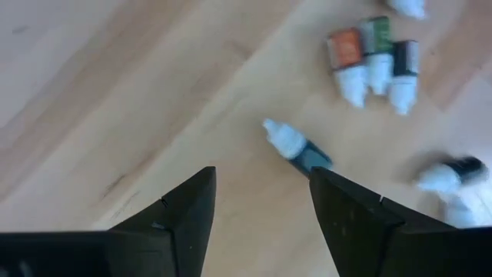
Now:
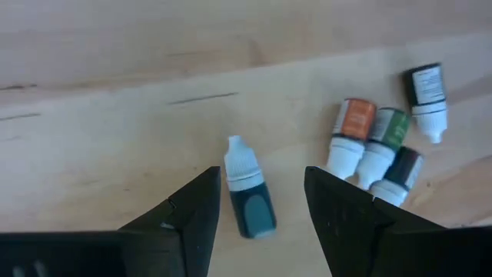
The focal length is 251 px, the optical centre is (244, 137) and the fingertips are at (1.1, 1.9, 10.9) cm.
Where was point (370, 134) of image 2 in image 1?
[362, 52]
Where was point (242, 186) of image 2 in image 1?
[294, 153]
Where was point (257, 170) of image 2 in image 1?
[297, 135]
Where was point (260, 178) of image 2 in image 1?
[302, 138]
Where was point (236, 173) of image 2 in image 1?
[284, 146]
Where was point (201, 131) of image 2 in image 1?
[242, 133]
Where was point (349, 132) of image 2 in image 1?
[345, 63]
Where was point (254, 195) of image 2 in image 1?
[305, 152]
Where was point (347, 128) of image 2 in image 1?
[343, 61]
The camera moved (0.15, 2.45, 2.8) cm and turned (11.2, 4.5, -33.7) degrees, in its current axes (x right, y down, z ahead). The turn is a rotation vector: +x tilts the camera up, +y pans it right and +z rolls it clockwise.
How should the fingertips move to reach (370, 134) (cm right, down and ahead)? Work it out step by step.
Match in image 1: (362, 52)
Lens distortion: small
With the camera's turn undone = (362, 52) rotated by (-11.2, -4.5, 33.7) degrees = (350, 172)
Disparity in y = 172 - 134 = 38 px
Pixels from centre = 172 - 137 = 35 px
Depth = (focal length * move down - pixels from centre * move ahead) / disparity = (251 * 2.45 - 35 * 2.8) / 38 = (614.95 - 98) / 38 = 516.95 / 38 = 13.6 cm
Right of the camera = (x - centre x) * depth / focal length = (370 - 244) * 13.6 / 251 = 6.8 cm
Down from the camera = (y - centre y) * depth / focal length = (134 - 137) * 13.6 / 251 = -0.2 cm
From the fingertips = (right, down, depth) - fingertips = (6.8, -0.2, 13.6) - (1.1, 1.9, 10.9) = (5.7, -2.1, 2.7) cm
Between the fingers? no
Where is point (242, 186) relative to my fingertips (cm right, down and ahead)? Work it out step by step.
Match in image 1: (294, 153)
Lens distortion: small
With the camera's turn undone = (294, 153) rotated by (-11.2, -4.5, 33.7) degrees = (244, 221)
Disparity in y = 221 - 186 = 35 px
Pixels from centre = 221 - 137 = 84 px
Depth = (focal length * move down - pixels from centre * move ahead) / disparity = (251 * 2.45 - 84 * 2.8) / 35 = (614.95 - 235.2) / 35 = 379.75 / 35 = 10.8 cm
Right of the camera = (x - centre x) * depth / focal length = (242 - 244) * 10.8 / 251 = -0.1 cm
Down from the camera = (y - centre y) * depth / focal length = (186 - 137) * 10.8 / 251 = 2.1 cm
From the fingertips = (right, down, depth) - fingertips = (-0.1, 2.1, 10.8) - (1.1, 1.9, 10.9) = (-1.2, 0.2, -0.1) cm
Between the fingers? yes
